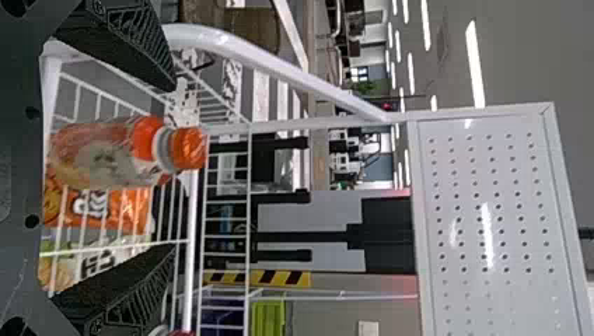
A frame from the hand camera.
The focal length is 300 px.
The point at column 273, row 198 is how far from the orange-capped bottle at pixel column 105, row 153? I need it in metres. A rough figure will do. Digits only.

1.44

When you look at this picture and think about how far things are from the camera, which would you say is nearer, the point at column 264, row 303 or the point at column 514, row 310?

point at column 514, row 310

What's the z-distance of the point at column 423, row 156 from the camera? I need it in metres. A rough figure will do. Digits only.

0.43

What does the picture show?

A sideways view of a robot gripper by an orange-capped bottle and a white wire basket in a large indoor space.

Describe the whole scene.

The view is turned on its side and shows a bottle with an orange cap near dark gripper fingers, in front of a white wire basket holding an orange package. A light-coloured perforated metal panel stands on the right. Behind them is a large indoor space with rows of bright ceiling lights.

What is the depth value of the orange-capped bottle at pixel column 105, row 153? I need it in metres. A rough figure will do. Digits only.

0.25

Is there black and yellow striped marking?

Yes, there is.

